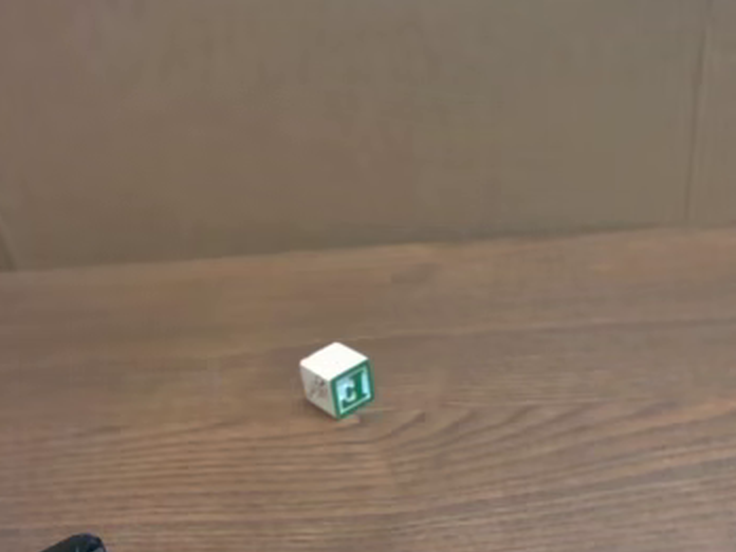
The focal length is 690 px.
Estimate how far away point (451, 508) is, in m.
0.332
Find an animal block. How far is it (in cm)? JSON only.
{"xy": [335, 371], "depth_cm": 39.0}
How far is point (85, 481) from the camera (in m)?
0.370
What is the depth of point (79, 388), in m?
0.453
